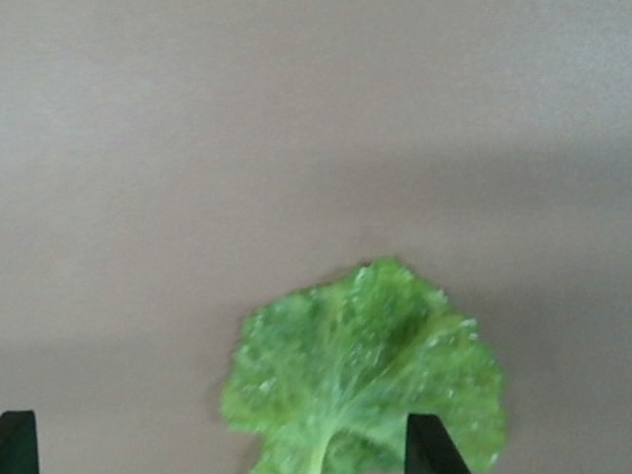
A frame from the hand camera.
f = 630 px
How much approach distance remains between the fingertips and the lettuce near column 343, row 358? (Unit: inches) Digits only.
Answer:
5.5
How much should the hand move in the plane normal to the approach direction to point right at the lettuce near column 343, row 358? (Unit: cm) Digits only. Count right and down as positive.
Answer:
(+5.0, +2.1)
